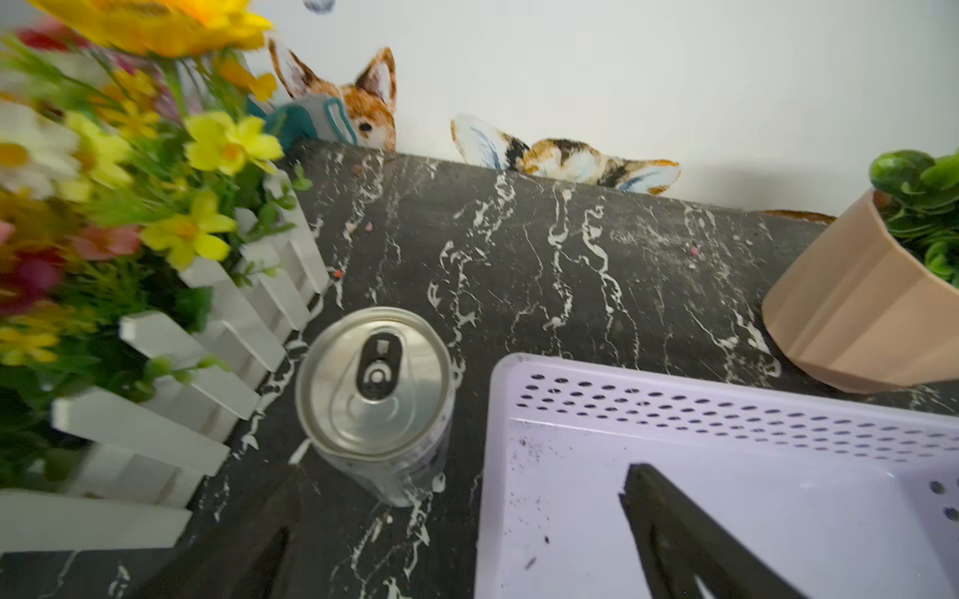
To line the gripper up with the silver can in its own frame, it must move 6 mm up.
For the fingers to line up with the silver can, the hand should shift 34 mm to the left.
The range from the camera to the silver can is 121 mm.
